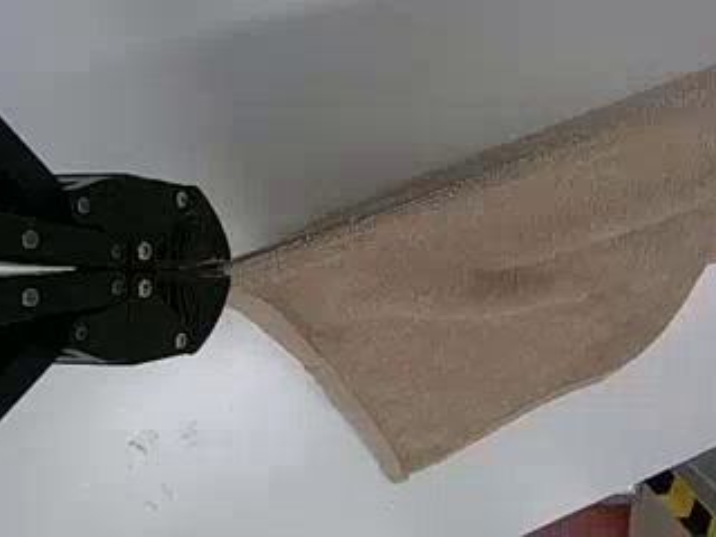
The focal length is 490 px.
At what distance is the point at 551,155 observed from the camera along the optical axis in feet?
1.01

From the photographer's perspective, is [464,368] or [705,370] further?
[705,370]

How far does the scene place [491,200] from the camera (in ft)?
1.02

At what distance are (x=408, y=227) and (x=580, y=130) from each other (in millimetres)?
130

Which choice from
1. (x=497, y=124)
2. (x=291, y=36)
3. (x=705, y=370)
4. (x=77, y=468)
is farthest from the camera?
(x=705, y=370)

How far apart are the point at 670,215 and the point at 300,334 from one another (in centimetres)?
28.7

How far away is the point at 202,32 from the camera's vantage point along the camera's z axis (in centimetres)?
23.7

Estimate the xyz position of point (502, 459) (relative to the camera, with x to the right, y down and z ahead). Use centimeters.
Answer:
(13.6, 17.9, 44.6)

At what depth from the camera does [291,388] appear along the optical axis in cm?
34.5

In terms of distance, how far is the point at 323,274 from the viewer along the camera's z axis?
0.30m

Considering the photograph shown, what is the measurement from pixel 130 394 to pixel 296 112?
0.20 m

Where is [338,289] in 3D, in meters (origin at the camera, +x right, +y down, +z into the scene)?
(-0.011, 0.013, 0.311)

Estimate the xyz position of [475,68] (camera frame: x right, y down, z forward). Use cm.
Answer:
(6.7, -11.5, 27.2)

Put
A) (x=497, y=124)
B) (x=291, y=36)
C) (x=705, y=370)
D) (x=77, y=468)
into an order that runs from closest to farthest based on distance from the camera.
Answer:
(x=291, y=36) < (x=497, y=124) < (x=77, y=468) < (x=705, y=370)

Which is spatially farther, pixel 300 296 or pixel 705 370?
pixel 705 370

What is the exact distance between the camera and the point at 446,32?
0.26 m

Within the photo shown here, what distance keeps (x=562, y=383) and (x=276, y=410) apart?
245 millimetres

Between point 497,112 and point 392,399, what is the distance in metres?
0.22

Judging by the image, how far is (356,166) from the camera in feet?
0.94

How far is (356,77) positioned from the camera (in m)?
0.26

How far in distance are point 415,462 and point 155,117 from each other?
0.33 m

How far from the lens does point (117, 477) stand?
0.34 meters

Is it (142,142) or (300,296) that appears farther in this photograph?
(300,296)
